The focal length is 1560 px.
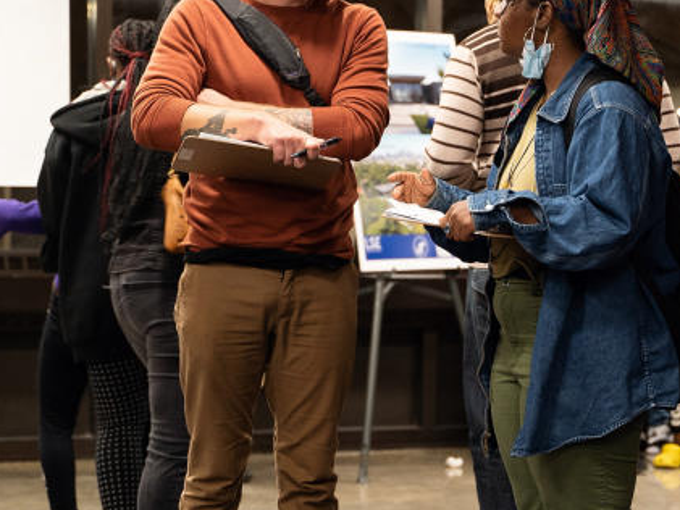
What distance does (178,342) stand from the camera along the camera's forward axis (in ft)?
12.3

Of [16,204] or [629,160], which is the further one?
[16,204]

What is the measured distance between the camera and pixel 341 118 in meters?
3.20

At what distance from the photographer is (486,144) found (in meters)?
3.68

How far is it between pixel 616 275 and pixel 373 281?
417 centimetres

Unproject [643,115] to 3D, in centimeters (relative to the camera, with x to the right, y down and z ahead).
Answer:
(53, -25, 273)

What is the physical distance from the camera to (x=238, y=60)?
3255mm

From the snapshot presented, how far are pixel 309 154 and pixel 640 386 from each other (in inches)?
31.2

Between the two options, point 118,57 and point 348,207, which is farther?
point 118,57

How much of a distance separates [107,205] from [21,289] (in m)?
2.83

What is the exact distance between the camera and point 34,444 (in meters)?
6.72

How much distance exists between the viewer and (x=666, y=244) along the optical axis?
9.12 ft

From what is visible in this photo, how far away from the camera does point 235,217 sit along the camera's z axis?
3212 mm

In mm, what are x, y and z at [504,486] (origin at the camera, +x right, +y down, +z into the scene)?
(400, 563, 3756)

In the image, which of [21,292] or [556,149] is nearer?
[556,149]

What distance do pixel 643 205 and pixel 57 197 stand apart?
209 centimetres

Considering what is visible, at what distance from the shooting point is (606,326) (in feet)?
8.94

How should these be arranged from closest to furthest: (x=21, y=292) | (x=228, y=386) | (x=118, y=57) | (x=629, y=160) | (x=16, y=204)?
(x=629, y=160) → (x=228, y=386) → (x=118, y=57) → (x=16, y=204) → (x=21, y=292)

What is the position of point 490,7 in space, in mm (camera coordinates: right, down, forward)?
(352, -580, 3661)

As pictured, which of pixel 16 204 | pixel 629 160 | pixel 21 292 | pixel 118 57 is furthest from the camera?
pixel 21 292

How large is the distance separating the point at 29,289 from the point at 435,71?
195 cm

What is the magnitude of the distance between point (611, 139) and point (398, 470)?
4.05 metres

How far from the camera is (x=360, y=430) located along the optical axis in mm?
7185
